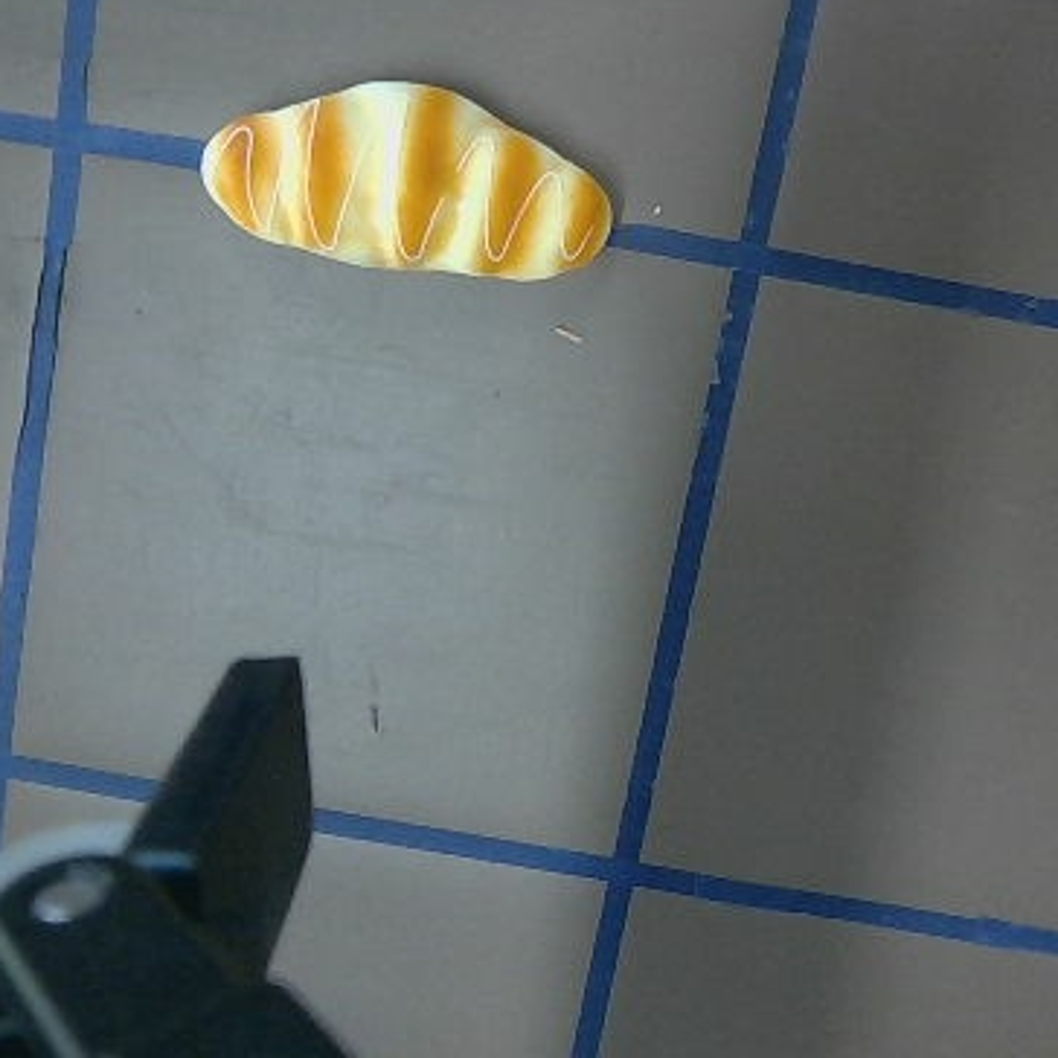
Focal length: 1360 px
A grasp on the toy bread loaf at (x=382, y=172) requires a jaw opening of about 0.059 m.
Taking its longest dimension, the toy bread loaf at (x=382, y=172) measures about 0.130 m.
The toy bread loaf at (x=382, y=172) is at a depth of 0.433 m.
